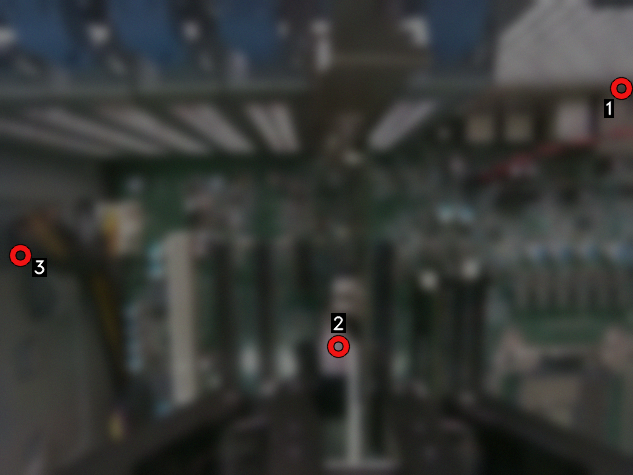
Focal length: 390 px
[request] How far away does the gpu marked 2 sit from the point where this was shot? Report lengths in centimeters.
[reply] Approximately 12.9 cm
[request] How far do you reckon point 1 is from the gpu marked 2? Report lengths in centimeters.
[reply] Approximately 15.5 cm
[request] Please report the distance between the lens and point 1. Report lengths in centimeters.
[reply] Approximately 15.8 cm
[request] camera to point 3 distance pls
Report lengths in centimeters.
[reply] Approximately 14.2 cm
